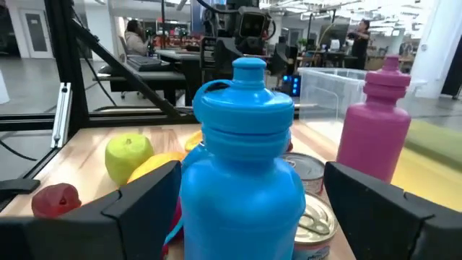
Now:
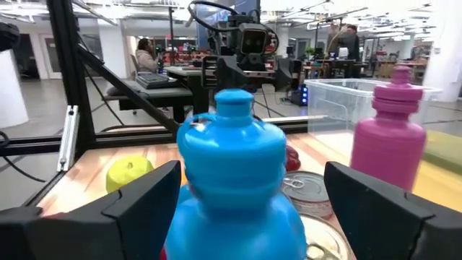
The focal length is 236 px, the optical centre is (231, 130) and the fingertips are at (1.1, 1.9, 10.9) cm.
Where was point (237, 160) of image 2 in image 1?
[251, 117]
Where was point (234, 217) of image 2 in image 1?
[244, 170]
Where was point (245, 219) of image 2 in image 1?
[254, 172]
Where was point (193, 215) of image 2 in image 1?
[205, 169]
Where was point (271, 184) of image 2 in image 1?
[280, 141]
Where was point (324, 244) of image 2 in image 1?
[314, 214]
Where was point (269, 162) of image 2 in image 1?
[278, 121]
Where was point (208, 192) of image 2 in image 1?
[223, 146]
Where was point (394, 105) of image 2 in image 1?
[384, 90]
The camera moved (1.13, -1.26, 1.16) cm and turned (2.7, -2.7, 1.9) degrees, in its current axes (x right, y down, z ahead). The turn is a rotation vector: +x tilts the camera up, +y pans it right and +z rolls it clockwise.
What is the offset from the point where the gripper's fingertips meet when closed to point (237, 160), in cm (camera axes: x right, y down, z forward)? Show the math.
Match in image 1: (251, 117)
Lens distortion: small
Without the rotation = (251, 117) rotated by (-2.7, 2.7, -1.9) degrees = (262, 127)
Disparity in y = 127 - 160 = -33 px
Pixels from centre = 127 - 130 = -3 px
Depth = (focal length · move down - pixels from centre · move ahead) / disparity = (236 · (-1.26) - (-3) · 1.16) / (-33) = (-297.36 - (-3.48)) / (-33) = -293.88 / (-33) = 8.9 cm
Right of the camera = (x - centre x) · depth / focal length = (237 - 231) · 8.9 / 236 = 0.2 cm
Down from the camera = (y - centre y) · depth / focal length = (160 - 130) · 8.9 / 236 = 1.1 cm
Offset = (right, down, depth) - fingertips = (0.2, 1.1, 8.9) - (1.1, 1.9, 10.9) = (-0.9, -0.8, -2.0) cm
Is that point where the fingertips would close? maybe
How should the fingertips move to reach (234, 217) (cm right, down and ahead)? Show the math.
Match in image 1: (244, 170)
Lens distortion: small
Without the rotation = (244, 170) rotated by (-2.7, 2.7, -1.9) degrees = (257, 181)
Disparity in y = 181 - 217 = -36 px
Pixels from centre = 181 - 130 = 51 px
Depth = (focal length · move down - pixels from centre · move ahead) / disparity = (236 · (-1.26) - 51 · 1.16) / (-36) = (-297.36 - 59.16) / (-36) = -356.52 / (-36) = 9.9 cm
Right of the camera = (x - centre x) · depth / focal length = (234 - 231) · 9.9 / 236 = 0.1 cm
Down from the camera = (y - centre y) · depth / focal length = (217 - 130) · 9.9 / 236 = 3.6 cm
Offset = (right, down, depth) - fingertips = (0.1, 3.6, 9.9) - (1.1, 1.9, 10.9) = (-1.0, 1.7, -1.0) cm
Is that point where the fingertips would close? maybe
